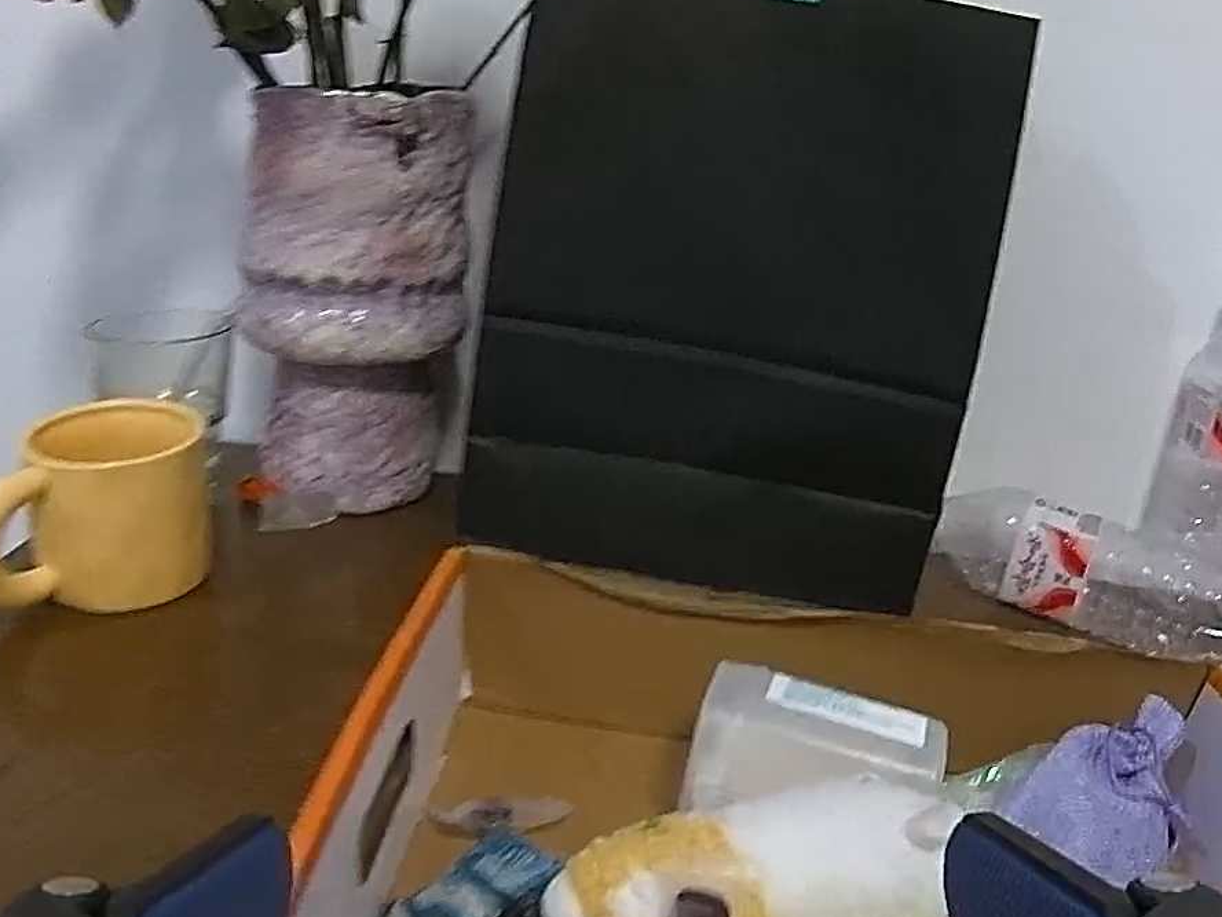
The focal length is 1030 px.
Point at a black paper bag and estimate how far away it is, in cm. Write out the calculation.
Location: (753, 203)
Opposite edges: (494, 233), (983, 320)
Size in pixels = sqrt((983 - 494)^2 + (320 - 233)^2) = 497 px
Physical size: about 24.8 cm
Distance from the camera = focal length * physical size / size in pixels = 1030 * 24.8 / 497 = 51.4 cm
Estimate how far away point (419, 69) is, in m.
0.57
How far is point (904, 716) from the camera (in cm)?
34.0
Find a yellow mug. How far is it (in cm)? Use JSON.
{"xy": [112, 477], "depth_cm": 42.2}
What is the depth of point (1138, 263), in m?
0.56
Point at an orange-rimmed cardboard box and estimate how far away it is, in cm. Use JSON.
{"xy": [524, 676], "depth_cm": 41.7}
